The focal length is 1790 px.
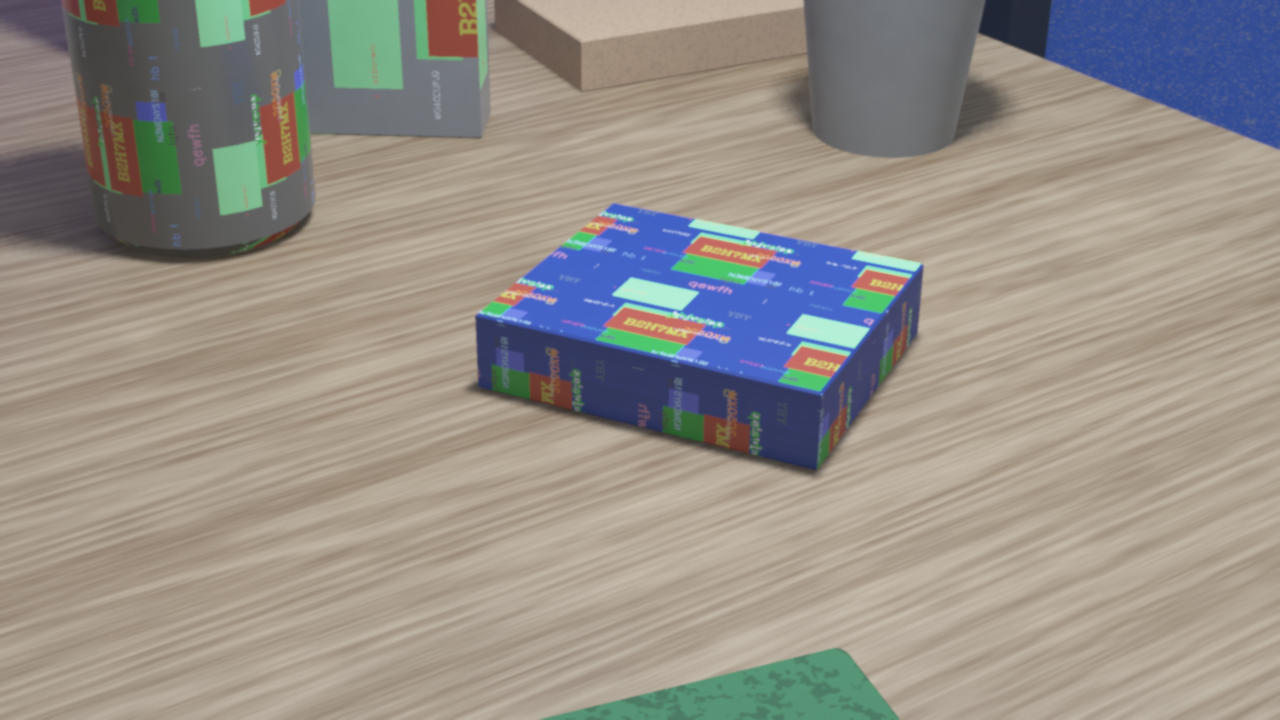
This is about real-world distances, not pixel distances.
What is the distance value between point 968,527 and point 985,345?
10.8 cm

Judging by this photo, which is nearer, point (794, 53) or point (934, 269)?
point (934, 269)

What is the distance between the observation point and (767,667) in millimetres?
390

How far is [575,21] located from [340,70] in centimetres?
12.1

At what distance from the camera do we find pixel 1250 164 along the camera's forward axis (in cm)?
71.3

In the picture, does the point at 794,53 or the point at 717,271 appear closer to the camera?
the point at 717,271

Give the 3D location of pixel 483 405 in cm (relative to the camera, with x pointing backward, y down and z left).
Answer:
(-54.1, 1.4, 4.7)

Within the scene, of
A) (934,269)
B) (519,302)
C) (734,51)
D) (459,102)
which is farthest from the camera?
(734,51)

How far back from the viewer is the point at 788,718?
1.232 feet

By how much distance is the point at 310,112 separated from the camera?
28.79 inches

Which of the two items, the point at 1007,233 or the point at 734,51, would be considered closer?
the point at 1007,233

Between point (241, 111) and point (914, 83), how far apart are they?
26.0 centimetres

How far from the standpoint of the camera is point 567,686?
424mm

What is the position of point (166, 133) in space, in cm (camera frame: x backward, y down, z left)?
(-60.3, -7.6, 16.0)

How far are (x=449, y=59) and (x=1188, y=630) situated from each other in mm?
394

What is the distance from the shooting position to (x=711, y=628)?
1.457ft

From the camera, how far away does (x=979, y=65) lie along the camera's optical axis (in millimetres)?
816

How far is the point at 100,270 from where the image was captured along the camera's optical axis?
622mm

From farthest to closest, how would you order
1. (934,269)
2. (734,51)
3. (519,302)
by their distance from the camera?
(734,51)
(934,269)
(519,302)

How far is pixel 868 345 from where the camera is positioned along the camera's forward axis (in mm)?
530

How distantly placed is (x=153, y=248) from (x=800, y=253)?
228mm

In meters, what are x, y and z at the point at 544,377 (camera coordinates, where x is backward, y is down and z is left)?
(-0.537, 0.005, 0.029)

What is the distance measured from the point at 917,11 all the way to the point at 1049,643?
315 millimetres
